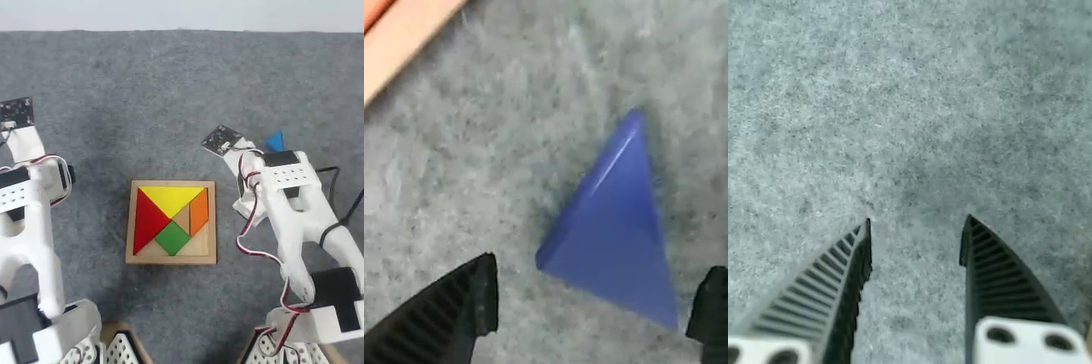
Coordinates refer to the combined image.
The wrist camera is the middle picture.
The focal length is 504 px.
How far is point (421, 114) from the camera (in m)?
0.13
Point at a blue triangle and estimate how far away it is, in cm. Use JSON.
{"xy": [611, 225], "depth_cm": 13.5}
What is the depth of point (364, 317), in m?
0.15
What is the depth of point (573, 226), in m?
0.13
